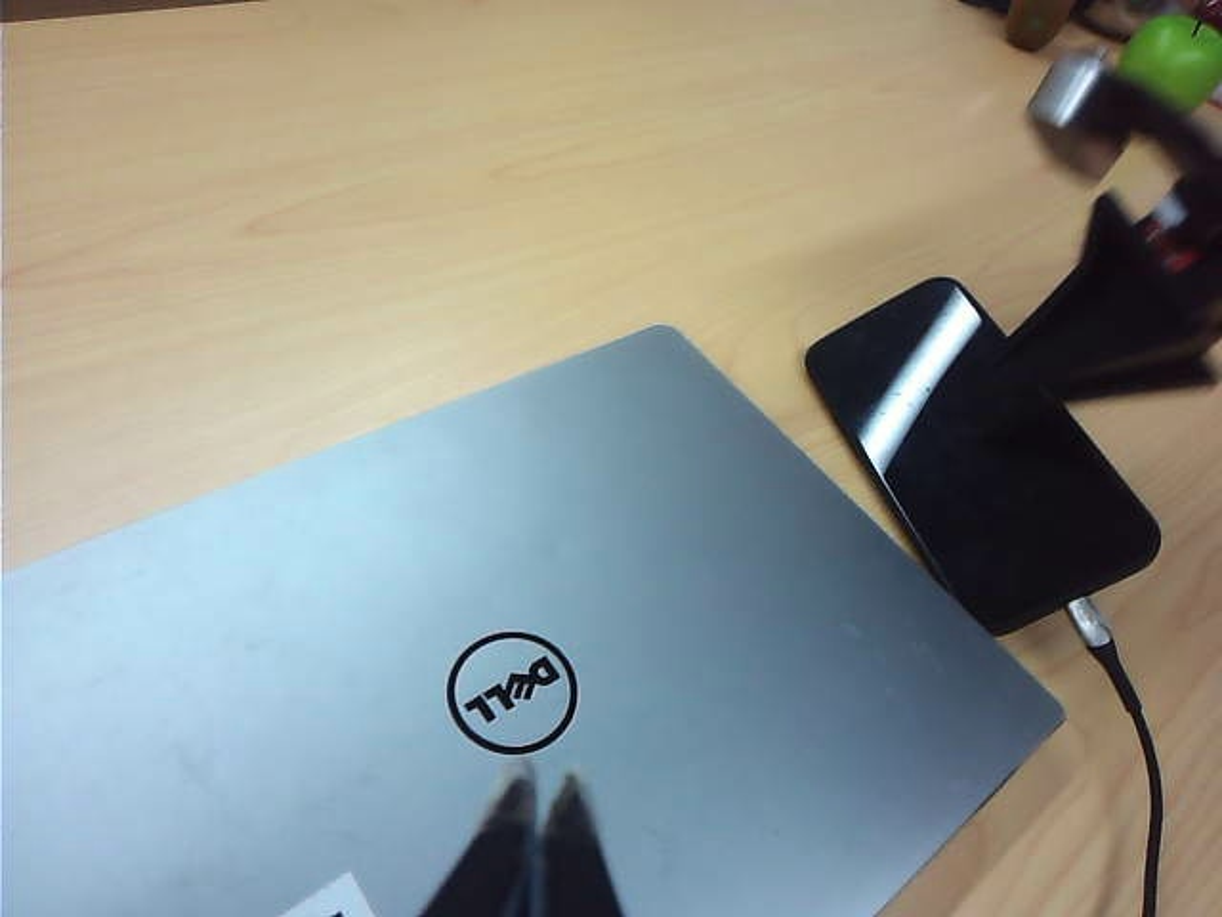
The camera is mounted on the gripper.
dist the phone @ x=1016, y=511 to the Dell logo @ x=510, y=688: 22.0 cm
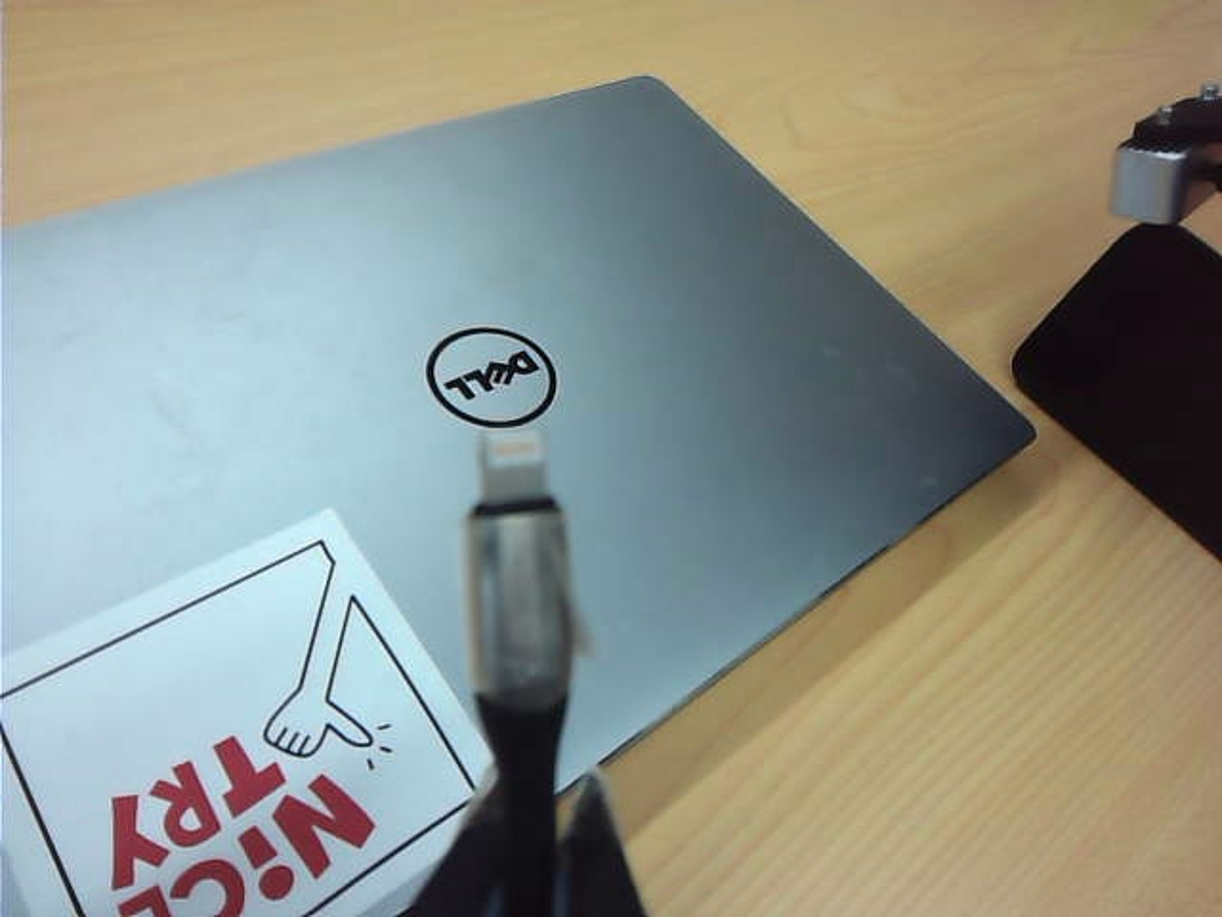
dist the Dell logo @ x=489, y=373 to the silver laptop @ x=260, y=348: 6.7 cm
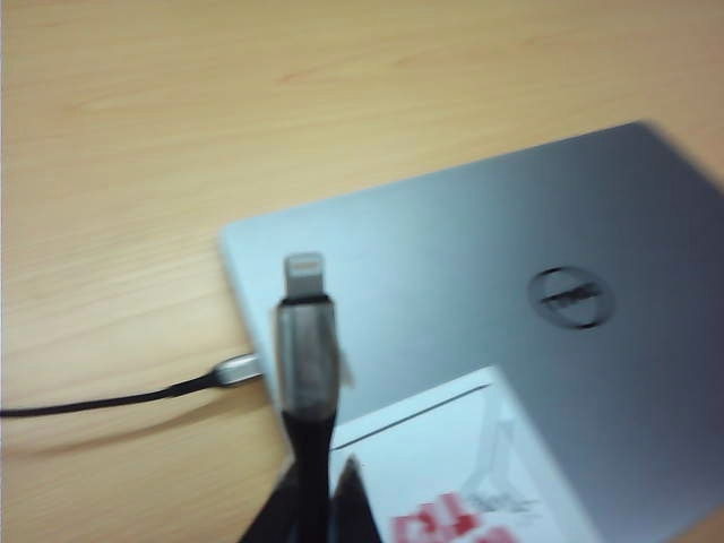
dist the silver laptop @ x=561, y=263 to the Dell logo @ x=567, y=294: 2.2 cm
